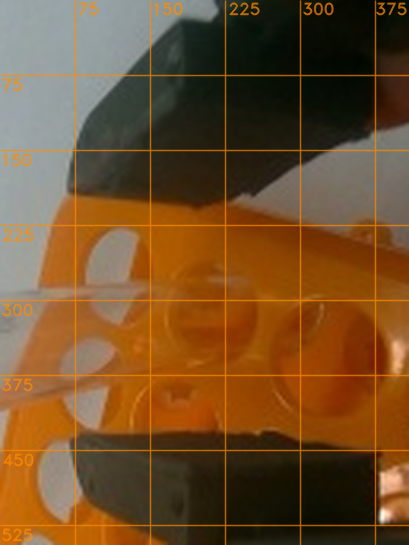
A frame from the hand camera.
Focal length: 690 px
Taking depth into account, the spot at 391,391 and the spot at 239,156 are 4.1 cm apart.
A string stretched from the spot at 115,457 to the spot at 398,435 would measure 4.2 cm.
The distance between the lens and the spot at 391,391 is 10.1 cm.
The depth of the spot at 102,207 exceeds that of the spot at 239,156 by 4.5 cm.
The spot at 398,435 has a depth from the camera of 10.1 cm.
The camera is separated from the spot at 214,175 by 9.4 cm.
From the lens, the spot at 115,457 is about 8.5 cm away.
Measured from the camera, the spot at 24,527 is 14.3 cm away.
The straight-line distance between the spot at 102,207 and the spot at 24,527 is 7.1 cm.
